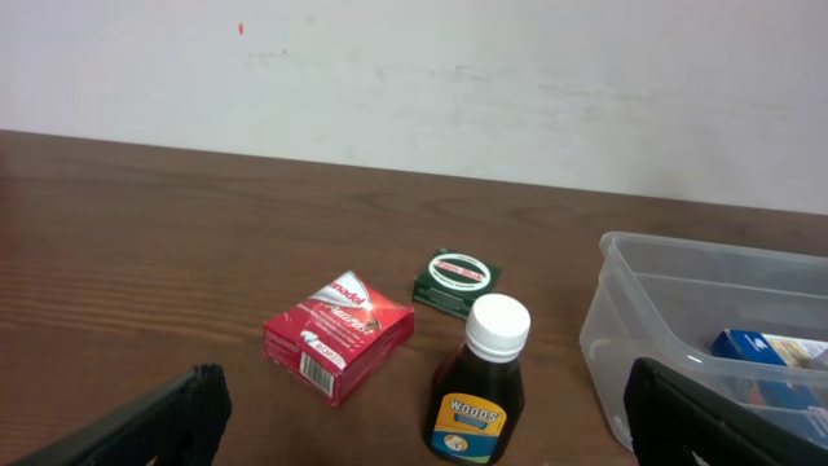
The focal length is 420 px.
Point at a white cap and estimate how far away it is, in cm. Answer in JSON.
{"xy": [498, 321], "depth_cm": 20.4}
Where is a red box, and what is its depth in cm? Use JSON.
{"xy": [331, 338], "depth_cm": 27.9}
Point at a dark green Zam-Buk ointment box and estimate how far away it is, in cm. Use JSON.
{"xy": [458, 277], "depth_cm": 37.1}
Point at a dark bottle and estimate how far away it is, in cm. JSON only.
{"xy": [475, 405], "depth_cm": 22.2}
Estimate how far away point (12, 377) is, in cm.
26.9
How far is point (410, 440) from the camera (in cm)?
26.4
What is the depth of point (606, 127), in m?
0.583
